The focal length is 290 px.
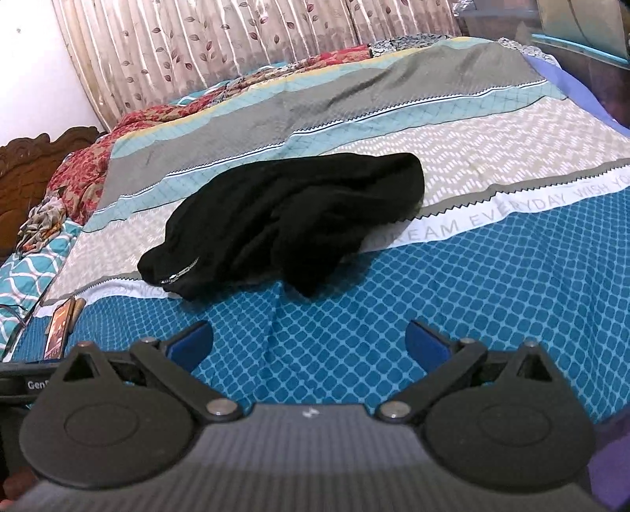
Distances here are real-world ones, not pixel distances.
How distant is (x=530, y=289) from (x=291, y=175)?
0.292 meters

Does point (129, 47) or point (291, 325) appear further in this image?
point (129, 47)

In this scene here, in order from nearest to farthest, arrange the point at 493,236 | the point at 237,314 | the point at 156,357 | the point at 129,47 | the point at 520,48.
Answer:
the point at 156,357 → the point at 493,236 → the point at 237,314 → the point at 520,48 → the point at 129,47

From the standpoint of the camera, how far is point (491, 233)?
25.4cm

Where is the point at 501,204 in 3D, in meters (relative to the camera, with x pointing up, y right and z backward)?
(0.053, 0.212, -0.274)

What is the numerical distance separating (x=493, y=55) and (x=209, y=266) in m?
0.786

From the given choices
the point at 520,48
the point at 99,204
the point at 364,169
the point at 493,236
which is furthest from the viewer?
the point at 99,204

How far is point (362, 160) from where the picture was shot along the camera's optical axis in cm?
38.3

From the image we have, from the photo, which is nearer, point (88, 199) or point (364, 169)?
point (364, 169)

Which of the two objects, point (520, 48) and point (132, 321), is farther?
point (520, 48)

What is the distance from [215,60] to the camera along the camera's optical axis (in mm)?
1143

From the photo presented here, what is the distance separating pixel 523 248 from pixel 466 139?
271 millimetres

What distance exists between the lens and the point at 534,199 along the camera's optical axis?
0.259 meters

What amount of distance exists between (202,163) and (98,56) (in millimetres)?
1291

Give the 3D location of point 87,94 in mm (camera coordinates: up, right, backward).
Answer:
(909, -1287, -1141)

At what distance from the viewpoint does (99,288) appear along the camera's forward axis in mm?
437

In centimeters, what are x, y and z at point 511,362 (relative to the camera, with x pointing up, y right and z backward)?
(-3.2, 5.9, -6.8)

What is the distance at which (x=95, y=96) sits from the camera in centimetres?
116.8

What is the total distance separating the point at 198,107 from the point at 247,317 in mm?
1132

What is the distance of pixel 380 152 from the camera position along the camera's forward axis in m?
0.476

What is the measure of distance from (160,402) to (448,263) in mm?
254

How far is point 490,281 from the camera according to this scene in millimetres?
219

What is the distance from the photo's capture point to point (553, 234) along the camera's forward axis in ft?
0.716
